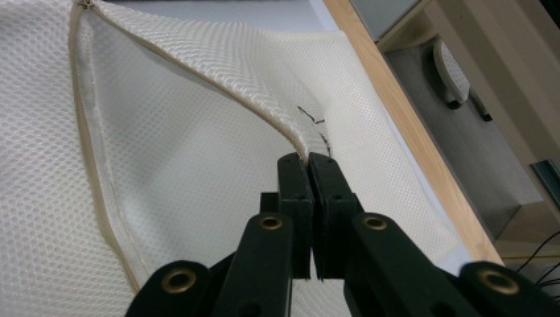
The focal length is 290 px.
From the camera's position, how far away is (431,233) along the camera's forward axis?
297 millimetres

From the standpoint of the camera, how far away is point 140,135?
205mm

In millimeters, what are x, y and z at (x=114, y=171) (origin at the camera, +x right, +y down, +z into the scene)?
(-110, 9, 191)

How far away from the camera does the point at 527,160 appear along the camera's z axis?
108.9 centimetres

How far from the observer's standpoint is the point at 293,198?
0.263 ft

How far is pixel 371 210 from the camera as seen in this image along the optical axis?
0.284 meters

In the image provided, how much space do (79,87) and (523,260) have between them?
5.124 ft

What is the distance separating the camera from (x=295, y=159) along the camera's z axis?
11.7cm

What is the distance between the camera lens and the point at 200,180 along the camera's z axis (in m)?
0.216

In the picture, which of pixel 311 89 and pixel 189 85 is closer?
pixel 189 85

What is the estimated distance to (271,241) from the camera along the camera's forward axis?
64mm

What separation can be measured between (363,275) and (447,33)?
1412 mm

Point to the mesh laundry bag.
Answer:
[198, 165]

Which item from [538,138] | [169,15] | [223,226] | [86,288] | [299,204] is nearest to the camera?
[299,204]

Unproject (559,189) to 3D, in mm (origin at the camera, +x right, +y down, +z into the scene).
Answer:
(1022, 115, 1043)

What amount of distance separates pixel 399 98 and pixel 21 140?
41.8 cm

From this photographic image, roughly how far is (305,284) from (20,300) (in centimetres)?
17.4

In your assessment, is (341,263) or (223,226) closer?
(341,263)
